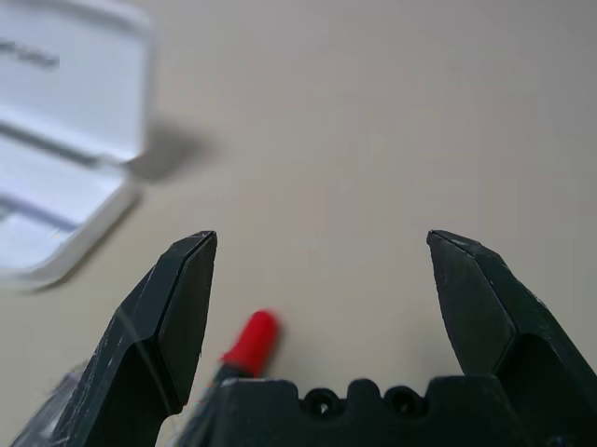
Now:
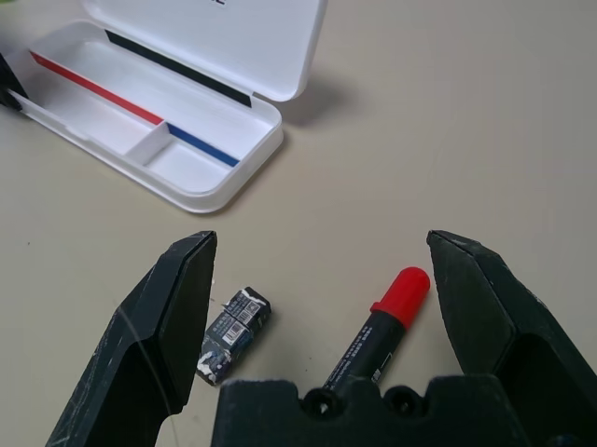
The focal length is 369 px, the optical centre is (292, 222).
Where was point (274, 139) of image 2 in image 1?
[123, 197]
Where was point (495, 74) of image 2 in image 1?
[339, 114]
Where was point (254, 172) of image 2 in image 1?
[101, 235]
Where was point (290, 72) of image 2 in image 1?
[129, 130]
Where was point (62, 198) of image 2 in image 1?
out of view
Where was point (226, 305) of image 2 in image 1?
[54, 389]
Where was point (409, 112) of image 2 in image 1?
[260, 156]
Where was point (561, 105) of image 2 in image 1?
[395, 137]
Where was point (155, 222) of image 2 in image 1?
out of view
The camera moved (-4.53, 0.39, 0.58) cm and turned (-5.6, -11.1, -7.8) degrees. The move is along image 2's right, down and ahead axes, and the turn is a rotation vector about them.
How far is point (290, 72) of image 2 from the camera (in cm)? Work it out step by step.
In image 1: (129, 130)
Lens distortion: small
With the camera's turn undone = (129, 130) rotated by (5.6, 11.1, 7.8) degrees = (220, 81)
Parallax in x = 220 - 290 = -70 px
Pixels from centre = 220 - 292 = -72 px
Depth = (focal length × move right - pixels from centre × move ahead) / parallax = (369 × (-4.53) - (-72) × 0.58) / (-70) = (-1671.57 - (-41.76)) / (-70) = -1629.81 / (-70) = 23.3 cm
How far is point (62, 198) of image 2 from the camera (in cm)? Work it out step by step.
In image 1: out of view, so can't triangulate
Depth ≈ 20.8 cm
